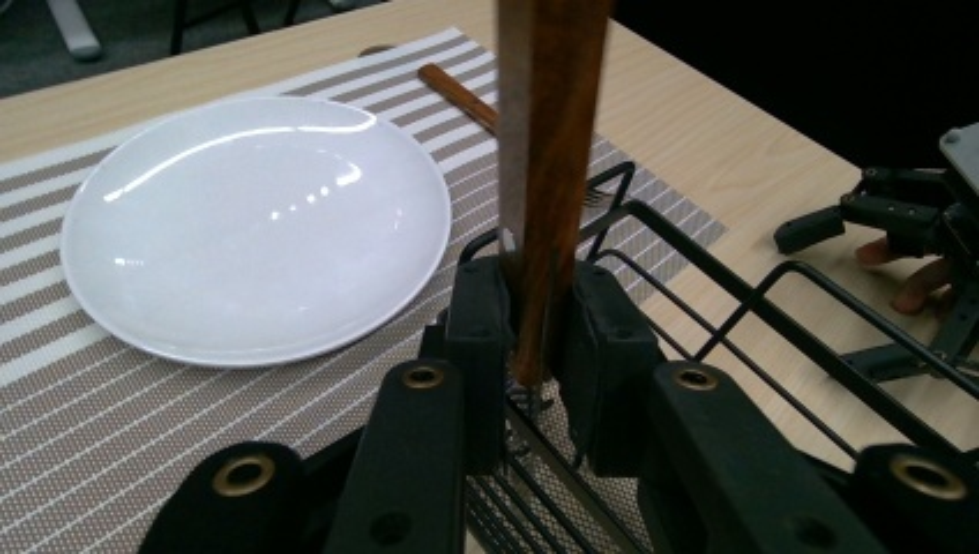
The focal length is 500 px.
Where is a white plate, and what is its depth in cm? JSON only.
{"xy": [259, 218], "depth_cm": 29.0}
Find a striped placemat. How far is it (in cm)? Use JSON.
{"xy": [116, 416], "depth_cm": 22.0}
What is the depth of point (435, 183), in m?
0.310
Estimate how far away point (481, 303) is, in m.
0.086
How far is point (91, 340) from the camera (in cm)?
23.8
